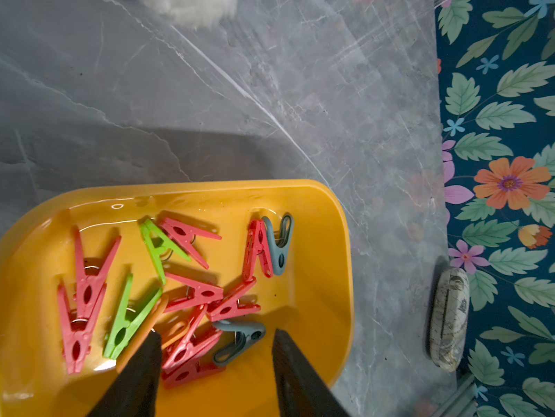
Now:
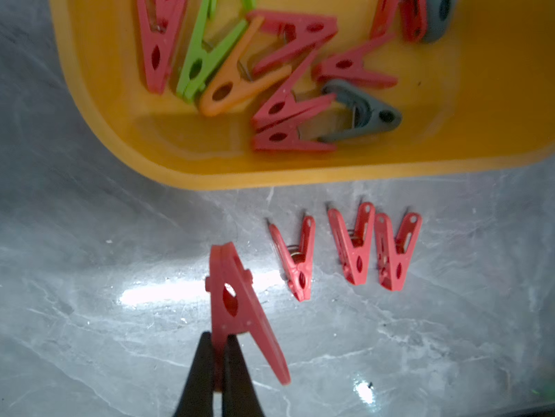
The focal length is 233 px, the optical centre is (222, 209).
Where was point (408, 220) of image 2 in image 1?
hidden
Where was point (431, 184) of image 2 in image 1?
hidden
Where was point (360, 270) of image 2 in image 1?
out of view
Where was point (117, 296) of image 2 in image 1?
out of view
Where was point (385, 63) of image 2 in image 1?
[253, 291]
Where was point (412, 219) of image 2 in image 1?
hidden
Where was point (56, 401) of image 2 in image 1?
out of view
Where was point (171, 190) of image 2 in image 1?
out of view
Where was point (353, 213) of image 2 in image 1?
hidden
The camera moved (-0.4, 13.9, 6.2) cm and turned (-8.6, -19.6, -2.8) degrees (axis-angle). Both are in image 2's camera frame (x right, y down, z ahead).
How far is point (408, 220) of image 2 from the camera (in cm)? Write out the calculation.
Same point in image 1: hidden, so can't triangulate
Depth by eye ≈ 17.6 cm
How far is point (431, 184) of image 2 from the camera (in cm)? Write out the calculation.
Same point in image 1: hidden, so can't triangulate
Depth by eye ≈ 18.0 cm
